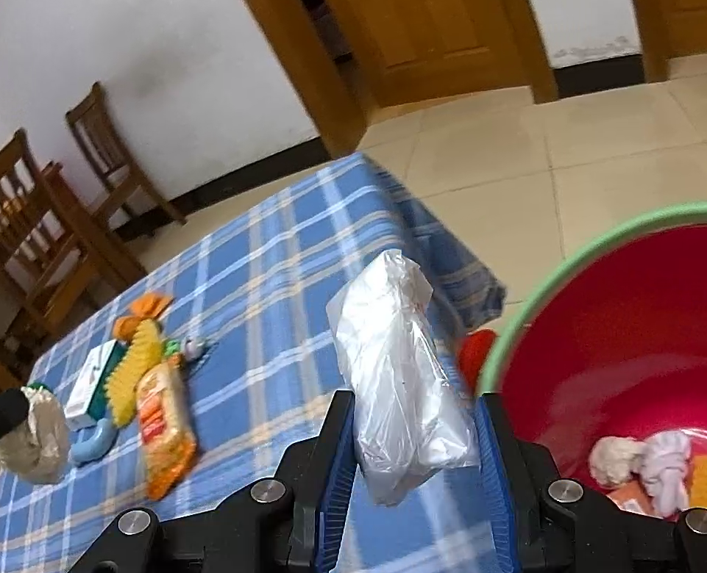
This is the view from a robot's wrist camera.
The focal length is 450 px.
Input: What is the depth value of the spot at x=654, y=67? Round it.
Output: roughly 1.26 meters
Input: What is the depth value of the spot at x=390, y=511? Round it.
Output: roughly 0.18 meters
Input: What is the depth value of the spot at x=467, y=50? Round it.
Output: roughly 1.69 meters
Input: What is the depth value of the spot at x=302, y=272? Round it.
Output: roughly 0.35 meters
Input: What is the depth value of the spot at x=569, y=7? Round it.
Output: roughly 1.22 meters
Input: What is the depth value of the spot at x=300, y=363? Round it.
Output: roughly 0.28 meters
